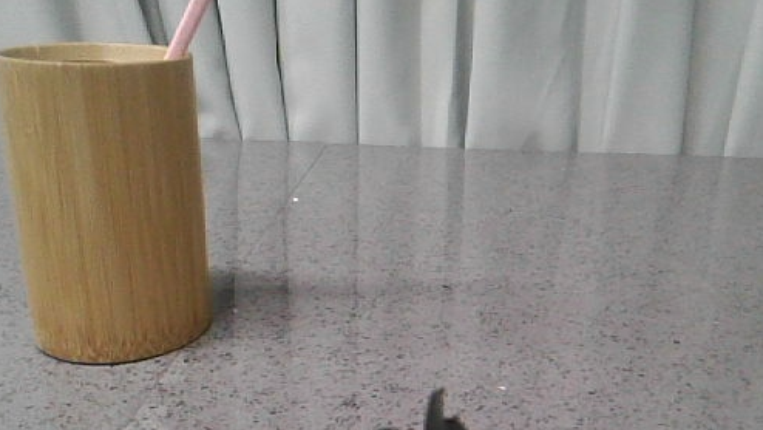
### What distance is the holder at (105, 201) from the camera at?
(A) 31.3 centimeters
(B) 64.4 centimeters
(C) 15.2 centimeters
A

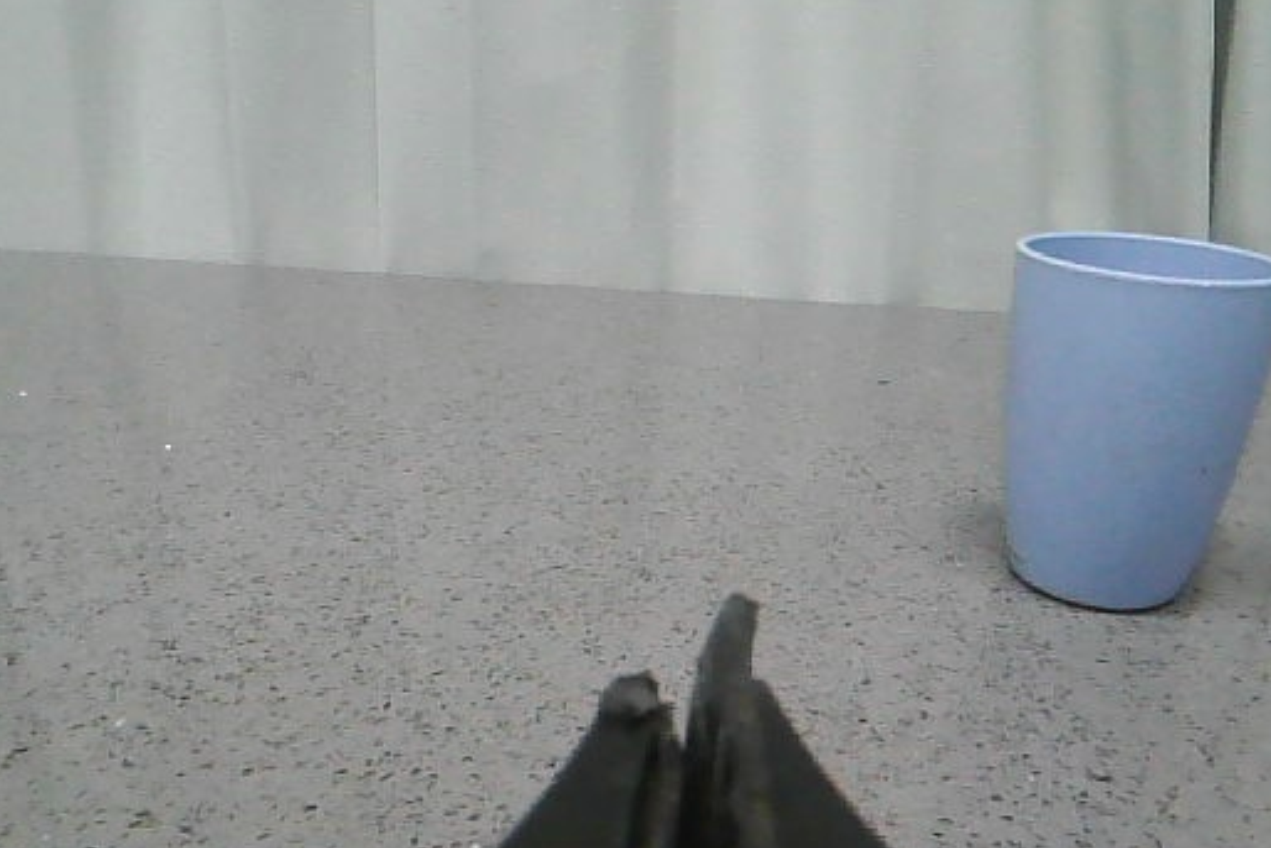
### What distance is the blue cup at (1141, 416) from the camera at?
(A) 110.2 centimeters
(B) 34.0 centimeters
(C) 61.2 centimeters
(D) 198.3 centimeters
B

